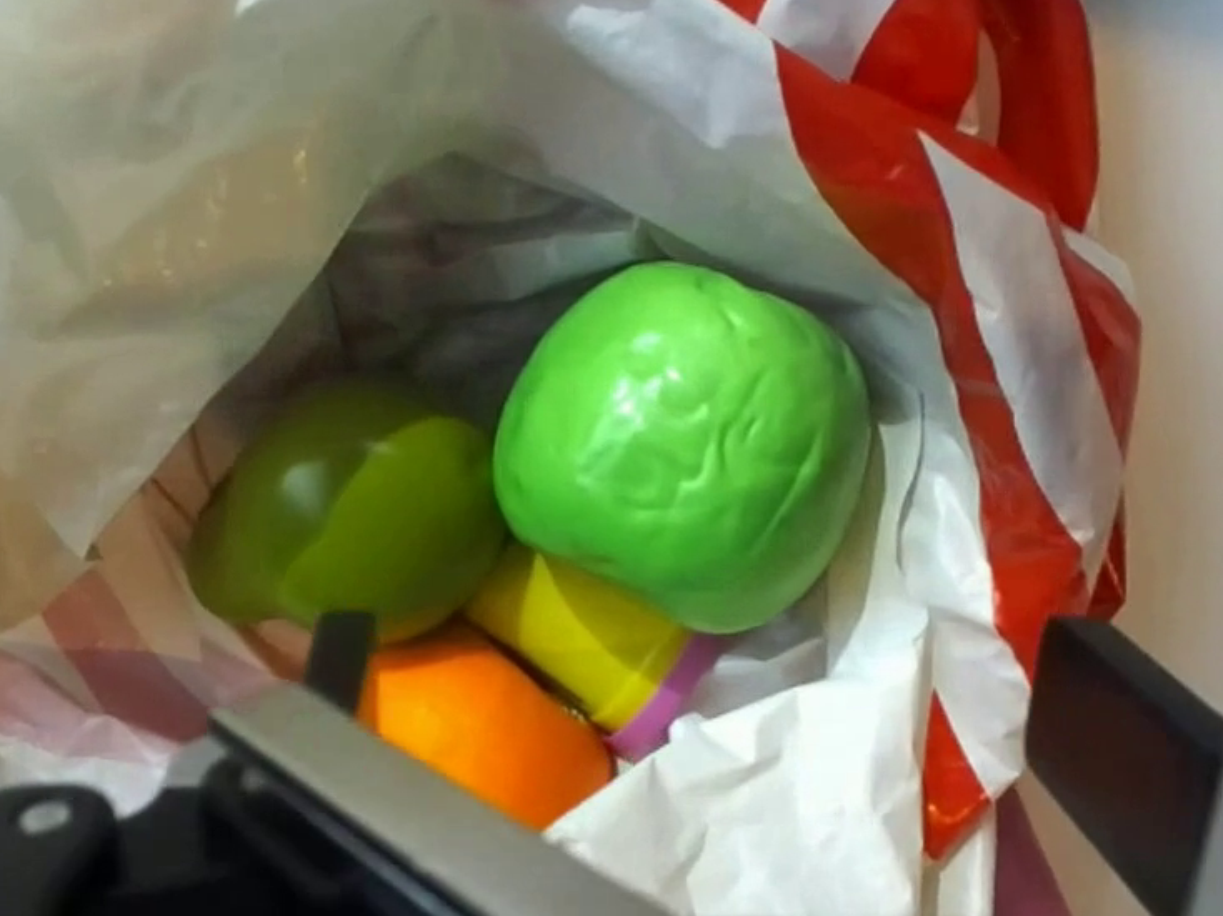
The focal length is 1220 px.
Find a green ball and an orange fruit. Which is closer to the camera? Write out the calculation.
Green ball: at (683, 440), depth ≈ 23.0 cm
Orange fruit: at (454, 701), depth ≈ 29.3 cm
Comparison: 23.0 < 29.3
Closer to the camera: green ball
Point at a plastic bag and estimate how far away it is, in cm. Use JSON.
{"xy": [99, 157], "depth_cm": 21.5}
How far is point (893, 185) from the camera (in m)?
0.204
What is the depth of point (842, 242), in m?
0.216
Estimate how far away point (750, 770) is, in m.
0.242
